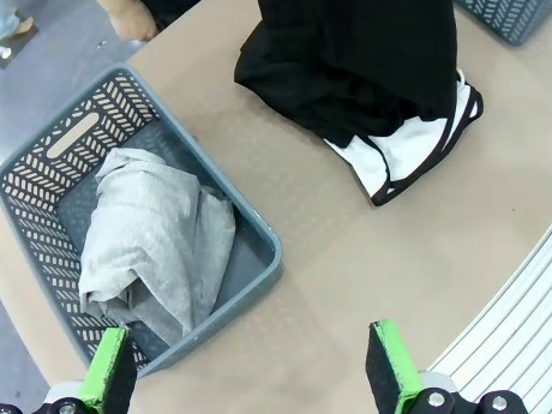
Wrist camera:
Work out whether the spot at 105,274 or the spot at 15,375 is the more distant one.
Answer: the spot at 15,375
How far does the camera sit from the spot at 357,141?
Answer: 50.8 cm
does the spot at 508,334 exceed 33 cm in distance from the camera
Answer: yes
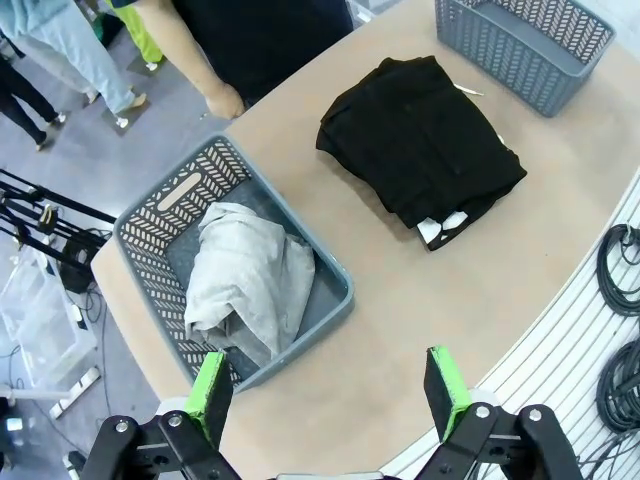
Work out whether the spot at 96,287 or the spot at 491,65 is the more distant one.
Answer: the spot at 96,287
How far does the camera sit from the spot at 148,258?
Answer: 51.4 cm
does the spot at 406,263 exceed 29 cm in distance from the camera
Answer: yes
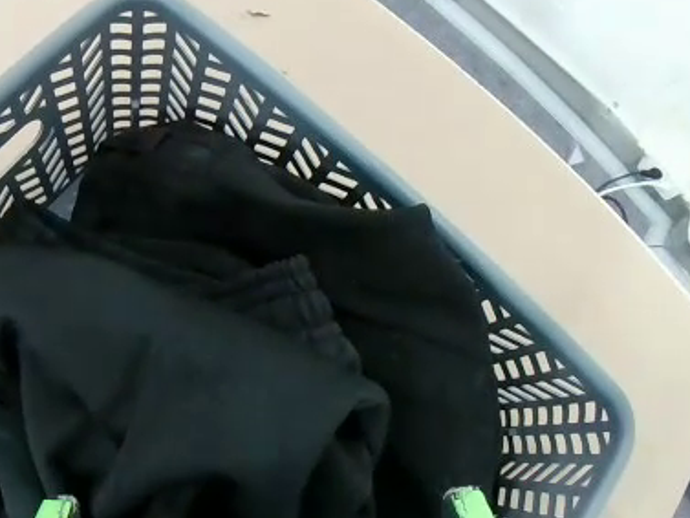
Work out whether the spot at 233,449 or the spot at 75,125 is the more distant one.
Answer: the spot at 75,125
How far does the camera sit from the spot at 32,421?
Answer: 17.4 cm
does the spot at 74,302 exceed 30 cm in distance from the camera
Answer: no
